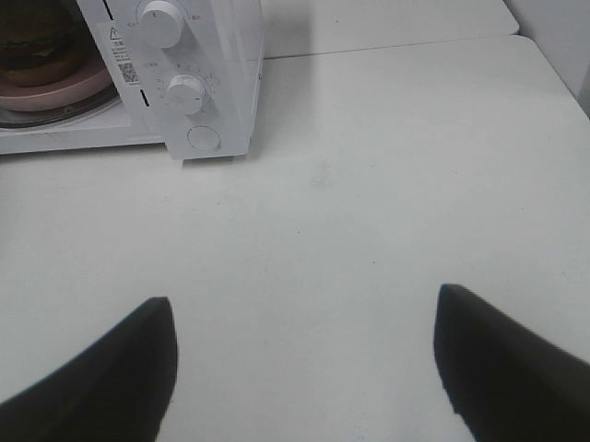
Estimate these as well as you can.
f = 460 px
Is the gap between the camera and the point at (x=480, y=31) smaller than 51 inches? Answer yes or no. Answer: yes
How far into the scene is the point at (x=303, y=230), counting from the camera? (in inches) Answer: around 18.4 inches
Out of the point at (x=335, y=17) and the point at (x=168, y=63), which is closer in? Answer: the point at (x=168, y=63)
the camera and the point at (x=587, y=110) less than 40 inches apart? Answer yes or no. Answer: yes
